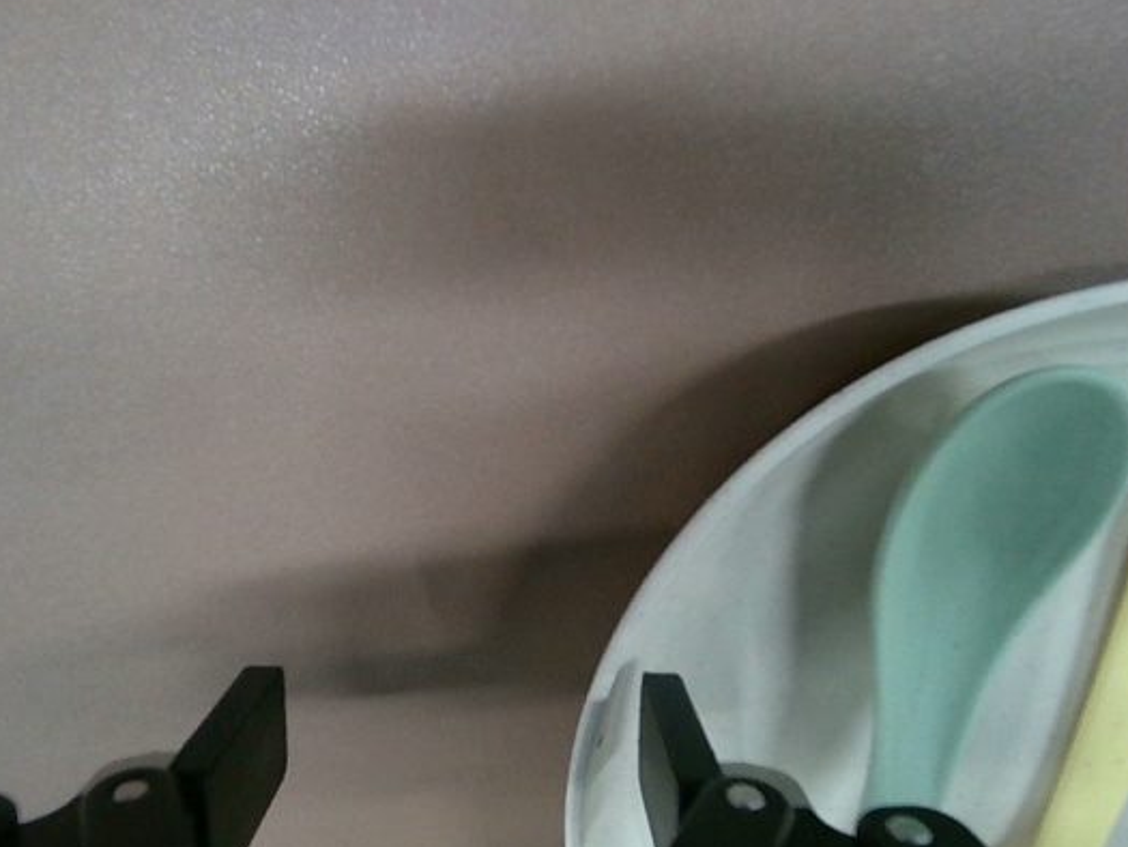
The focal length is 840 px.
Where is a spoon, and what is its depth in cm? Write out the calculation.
Position in the image: (1015, 489)
Edge pixels: (875, 724), (1084, 369)
Span in the image = sqrt((1084 - 875)^2 + (724 - 369)^2) = 412 px
Real span ≈ 7.3 cm
Depth = focal length * real span / span in the image = 840 * 7.3 / 412 = 14.9 cm
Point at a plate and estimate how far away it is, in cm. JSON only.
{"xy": [753, 607], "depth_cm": 15.7}
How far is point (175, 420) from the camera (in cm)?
15.5
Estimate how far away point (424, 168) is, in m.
0.14
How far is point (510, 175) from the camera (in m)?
0.14
